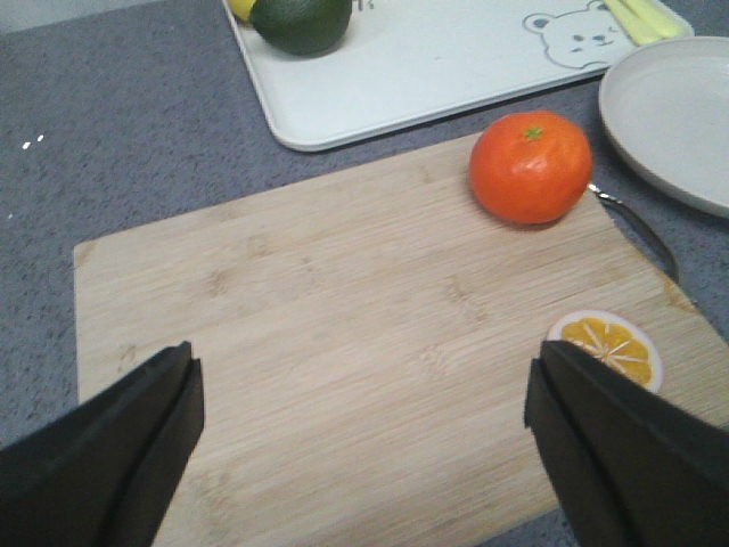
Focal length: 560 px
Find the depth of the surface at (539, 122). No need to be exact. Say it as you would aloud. three hundred thirty-four millimetres
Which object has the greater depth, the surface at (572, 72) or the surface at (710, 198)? the surface at (572, 72)
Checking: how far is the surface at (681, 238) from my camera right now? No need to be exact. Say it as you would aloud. three hundred sixty-eight millimetres
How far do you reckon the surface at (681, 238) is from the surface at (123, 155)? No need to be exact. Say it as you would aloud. three hundred ninety-four millimetres
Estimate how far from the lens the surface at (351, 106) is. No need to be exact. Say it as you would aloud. four hundred forty-eight millimetres
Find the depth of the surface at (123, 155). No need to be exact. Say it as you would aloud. four hundred twenty-one millimetres
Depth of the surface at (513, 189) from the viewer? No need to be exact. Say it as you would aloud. three hundred twenty-eight millimetres
